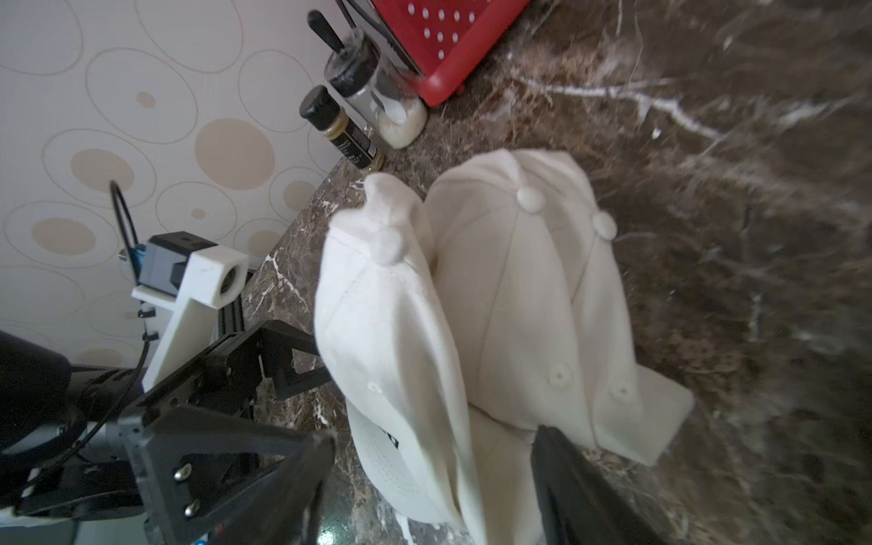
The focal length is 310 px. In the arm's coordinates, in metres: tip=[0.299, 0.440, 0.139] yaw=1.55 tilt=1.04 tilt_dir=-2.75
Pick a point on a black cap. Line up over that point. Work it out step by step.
Black cap: at (319, 108)
Where the gripper would land: (553, 437)
Gap right in the image ≈ -0.174 m
Gap up in the image ≈ 0.295 m
Image right, in the arm's axes = (cos(yaw), sin(yaw)) = (cos(1.55), sin(1.55)) = (0.021, 1.000)
Image up, in the arm's axes = (-sin(yaw), cos(yaw)) = (-1.000, 0.021)
Move = gap right * image right + gap up * image up = -0.174 * (0.021, 1.000) + 0.295 * (-1.000, 0.021) = (-0.299, -0.168) m
New position = tip + move = (0.299, 0.440) + (-0.299, -0.168) = (0.000, 0.272) m
Length of the move = sqrt((-0.299)^2 + (-0.168)^2) = 0.343 m
Lined up before the move (within 0.02 m)? 0.343 >= 0.02, so no
